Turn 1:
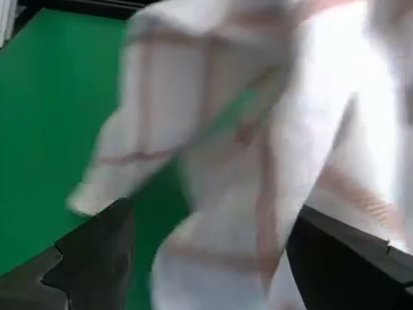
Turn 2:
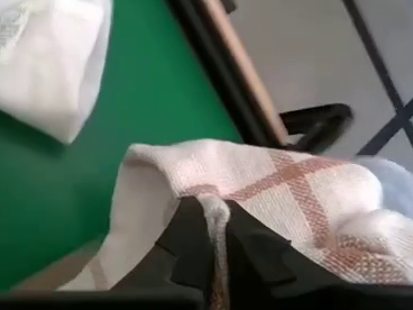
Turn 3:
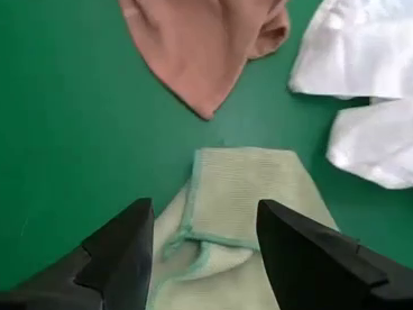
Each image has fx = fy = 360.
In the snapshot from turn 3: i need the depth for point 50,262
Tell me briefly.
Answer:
Roughly 29.7 centimeters.
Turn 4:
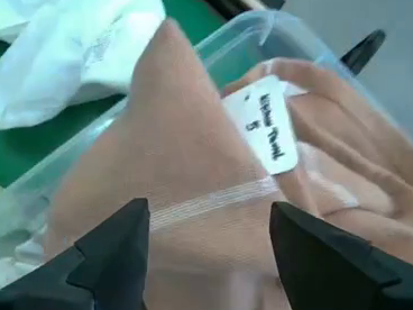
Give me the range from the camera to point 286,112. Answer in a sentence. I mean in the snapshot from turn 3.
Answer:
Point 286,112 sits about 36.3 centimeters away.
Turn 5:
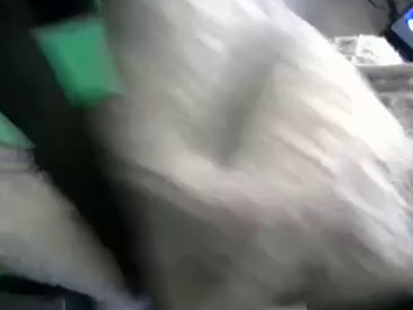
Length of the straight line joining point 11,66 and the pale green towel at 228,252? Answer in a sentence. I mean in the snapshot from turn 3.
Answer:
I'd say 28.2 centimeters.
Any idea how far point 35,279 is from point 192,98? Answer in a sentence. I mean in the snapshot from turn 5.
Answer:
My estimate is 4.0 centimeters.
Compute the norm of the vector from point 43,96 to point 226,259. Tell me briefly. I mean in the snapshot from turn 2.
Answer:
Best guess: 13.1 centimeters.
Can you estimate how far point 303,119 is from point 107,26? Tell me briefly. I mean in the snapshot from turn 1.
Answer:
Around 43.8 centimeters.
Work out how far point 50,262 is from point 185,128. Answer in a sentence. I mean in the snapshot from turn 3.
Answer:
I'd say 16.9 centimeters.
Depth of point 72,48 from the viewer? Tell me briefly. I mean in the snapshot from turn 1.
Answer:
Maybe 42.5 centimeters.
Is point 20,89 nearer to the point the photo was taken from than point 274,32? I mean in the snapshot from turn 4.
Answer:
yes
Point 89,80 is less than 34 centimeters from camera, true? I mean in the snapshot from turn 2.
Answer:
yes
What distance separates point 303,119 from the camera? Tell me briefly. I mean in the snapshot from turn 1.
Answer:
10.2 centimeters or so.
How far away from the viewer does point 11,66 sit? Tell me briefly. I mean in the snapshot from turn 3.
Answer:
35.5 centimeters or so.
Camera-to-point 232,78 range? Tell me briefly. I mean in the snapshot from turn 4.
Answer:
35.5 centimeters.
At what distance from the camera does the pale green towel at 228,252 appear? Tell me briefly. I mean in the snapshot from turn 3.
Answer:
Somewhere near 27.2 centimeters.
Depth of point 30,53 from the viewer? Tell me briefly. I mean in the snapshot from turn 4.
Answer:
Looks like 28.1 centimeters.
